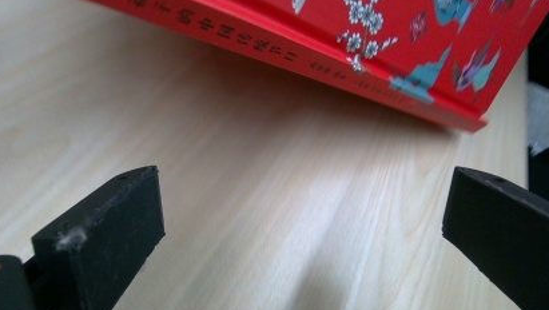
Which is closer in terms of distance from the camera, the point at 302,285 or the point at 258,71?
the point at 302,285

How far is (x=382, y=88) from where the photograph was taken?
136 mm

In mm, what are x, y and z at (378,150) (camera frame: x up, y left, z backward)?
(3, -64, -176)

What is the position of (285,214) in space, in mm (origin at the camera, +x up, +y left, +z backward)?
(-29, -5, -142)

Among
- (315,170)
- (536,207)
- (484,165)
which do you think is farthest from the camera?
(484,165)

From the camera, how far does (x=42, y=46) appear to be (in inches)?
6.53

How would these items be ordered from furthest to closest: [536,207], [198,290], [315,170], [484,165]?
[484,165] → [315,170] → [198,290] → [536,207]

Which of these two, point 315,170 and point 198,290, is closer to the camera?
point 198,290

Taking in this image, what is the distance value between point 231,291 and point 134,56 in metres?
0.146

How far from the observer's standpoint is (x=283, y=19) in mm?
106

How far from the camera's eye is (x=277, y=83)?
0.620 feet

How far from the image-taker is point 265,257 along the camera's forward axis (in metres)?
0.130

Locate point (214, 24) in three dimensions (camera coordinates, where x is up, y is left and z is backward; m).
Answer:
(0.042, 0.019, -0.093)

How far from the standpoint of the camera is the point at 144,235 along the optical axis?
7.3 cm

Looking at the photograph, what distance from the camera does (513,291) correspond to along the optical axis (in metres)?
0.067

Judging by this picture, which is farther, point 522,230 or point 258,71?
point 258,71

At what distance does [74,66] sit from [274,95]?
0.378 feet

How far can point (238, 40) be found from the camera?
0.099 meters

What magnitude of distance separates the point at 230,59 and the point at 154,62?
0.155ft

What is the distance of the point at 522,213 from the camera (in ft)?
0.208

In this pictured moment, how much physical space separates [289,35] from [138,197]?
0.074m

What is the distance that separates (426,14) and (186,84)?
133 mm
